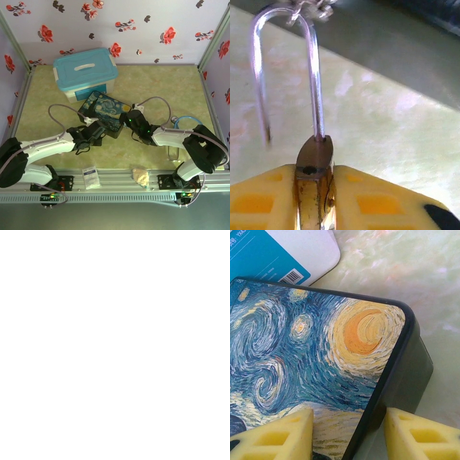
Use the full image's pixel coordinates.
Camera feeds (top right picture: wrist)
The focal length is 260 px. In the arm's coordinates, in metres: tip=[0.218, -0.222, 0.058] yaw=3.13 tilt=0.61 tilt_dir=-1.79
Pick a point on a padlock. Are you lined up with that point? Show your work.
Padlock: pixel (313, 164)
Where the gripper would land if it went straight down: (315, 162)
Error right in the picture ≈ -0.003 m
Error up in the picture ≈ 0.003 m
Picture right, in the arm's axes = (cos(yaw), sin(yaw)) = (cos(3.13), sin(3.13)) = (-1.000, 0.012)
Picture up, in the arm's axes = (-sin(yaw), cos(yaw)) = (-0.012, -1.000)
Move = error right · picture right + error up · picture up = -0.003 · (-1.000, 0.012) + 0.003 · (-0.012, -1.000) = (0.003, -0.003) m
Goal = tip + move = (0.218, -0.222) + (0.003, -0.003) = (0.221, -0.225) m
Length of the move = √(0.003² + (-0.003)²) = 0.004 m
Lined up (within 0.02 m)? 0.004 < 0.02, so yes
